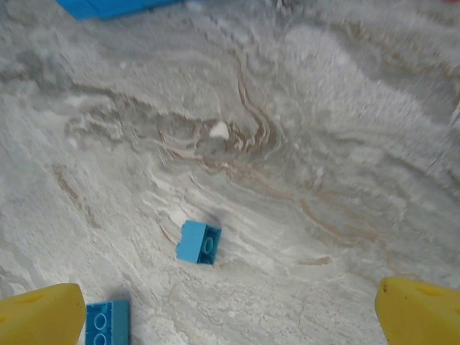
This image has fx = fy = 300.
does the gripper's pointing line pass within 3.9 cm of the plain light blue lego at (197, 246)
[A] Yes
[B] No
[B]
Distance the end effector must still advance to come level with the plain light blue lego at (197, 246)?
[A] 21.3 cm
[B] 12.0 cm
[B]
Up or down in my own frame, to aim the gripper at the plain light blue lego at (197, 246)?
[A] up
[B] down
[B]
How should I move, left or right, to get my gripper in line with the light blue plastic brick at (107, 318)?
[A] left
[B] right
[A]
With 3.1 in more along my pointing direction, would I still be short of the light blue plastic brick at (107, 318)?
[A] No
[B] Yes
[B]
